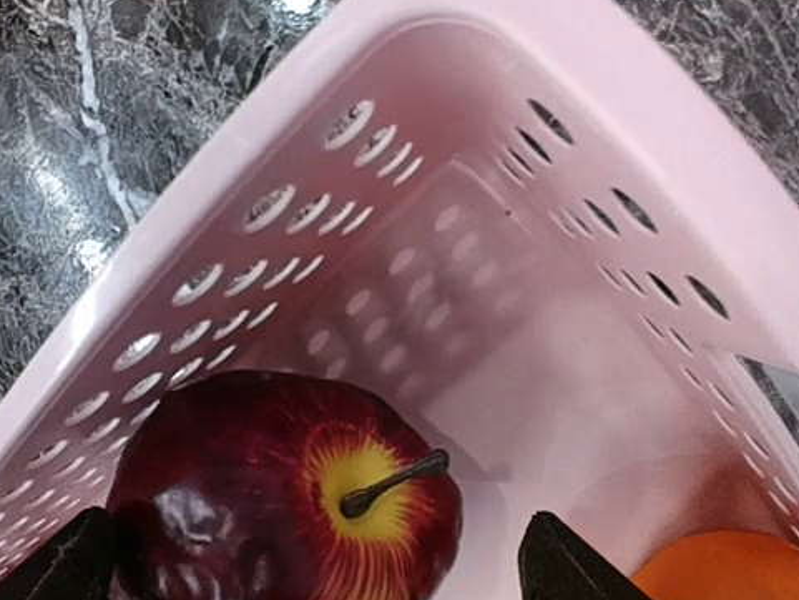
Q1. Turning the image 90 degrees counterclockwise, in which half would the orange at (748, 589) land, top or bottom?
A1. top

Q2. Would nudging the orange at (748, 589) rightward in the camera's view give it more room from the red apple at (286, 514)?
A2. yes

